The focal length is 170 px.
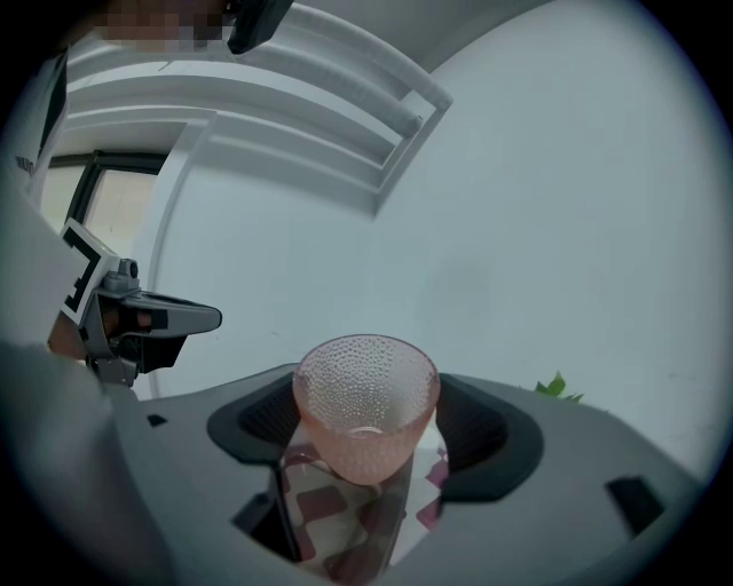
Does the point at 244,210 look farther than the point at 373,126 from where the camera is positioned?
No

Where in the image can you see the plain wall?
[549,205]

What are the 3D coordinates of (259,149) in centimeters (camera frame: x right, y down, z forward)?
(-47.6, -61.5, 57.2)

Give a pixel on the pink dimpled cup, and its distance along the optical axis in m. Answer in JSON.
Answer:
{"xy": [367, 400], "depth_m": 0.102}

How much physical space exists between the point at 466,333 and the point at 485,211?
32.4 cm

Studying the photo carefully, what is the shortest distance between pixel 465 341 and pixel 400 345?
385 mm

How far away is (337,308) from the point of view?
787 millimetres

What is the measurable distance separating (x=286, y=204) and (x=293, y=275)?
12.16 inches

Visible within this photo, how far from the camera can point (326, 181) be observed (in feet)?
2.462

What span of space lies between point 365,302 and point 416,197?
51.4cm

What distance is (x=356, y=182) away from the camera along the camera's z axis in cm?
83.4

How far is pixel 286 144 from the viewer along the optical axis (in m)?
0.636

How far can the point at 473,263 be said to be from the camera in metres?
0.403

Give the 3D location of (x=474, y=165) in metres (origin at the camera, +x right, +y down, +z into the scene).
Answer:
(0.328, -0.371, 0.409)

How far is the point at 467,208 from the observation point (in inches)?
16.93

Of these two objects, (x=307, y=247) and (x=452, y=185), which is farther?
(x=307, y=247)

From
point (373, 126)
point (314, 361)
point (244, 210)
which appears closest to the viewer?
point (314, 361)

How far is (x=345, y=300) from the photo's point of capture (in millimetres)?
807

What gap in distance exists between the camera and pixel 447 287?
1.523 feet
